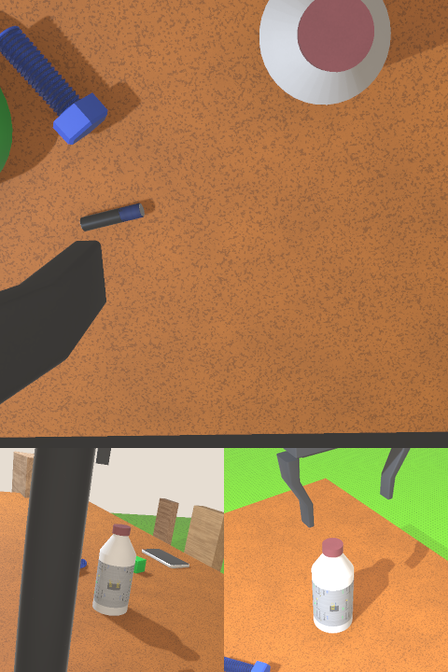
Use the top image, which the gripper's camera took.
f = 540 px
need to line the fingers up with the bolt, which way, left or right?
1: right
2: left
2
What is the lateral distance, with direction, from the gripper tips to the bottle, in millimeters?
right: 13 millimetres
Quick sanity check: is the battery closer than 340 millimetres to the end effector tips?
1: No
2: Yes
2
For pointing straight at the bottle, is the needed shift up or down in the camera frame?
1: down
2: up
2
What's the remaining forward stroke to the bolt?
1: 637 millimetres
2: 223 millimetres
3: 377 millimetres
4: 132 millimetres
2
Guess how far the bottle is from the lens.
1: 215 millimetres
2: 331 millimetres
1
